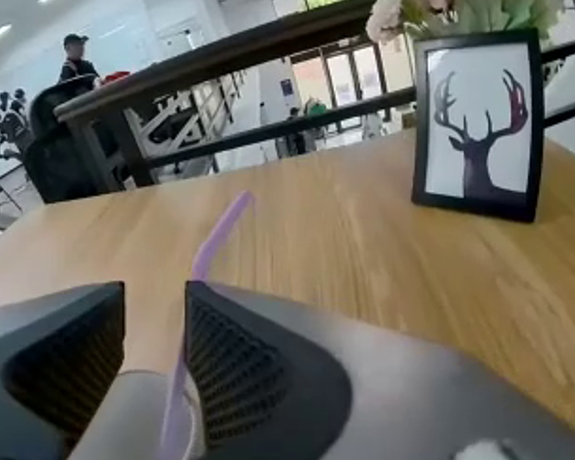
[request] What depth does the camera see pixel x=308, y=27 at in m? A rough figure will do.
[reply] I'd say 0.5 m.
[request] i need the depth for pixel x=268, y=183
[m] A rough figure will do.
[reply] Maybe 0.5 m.
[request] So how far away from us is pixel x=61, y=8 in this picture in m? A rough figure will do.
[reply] Maybe 3.1 m.
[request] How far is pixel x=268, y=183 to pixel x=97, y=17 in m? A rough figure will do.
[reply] Estimated: 5.8 m.
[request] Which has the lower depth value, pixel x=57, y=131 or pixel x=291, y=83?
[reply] I'd say pixel x=57, y=131.
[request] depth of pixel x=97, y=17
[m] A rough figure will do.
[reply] Depth: 3.5 m.
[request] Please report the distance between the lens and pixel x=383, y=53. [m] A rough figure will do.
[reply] It's 7.2 m away.
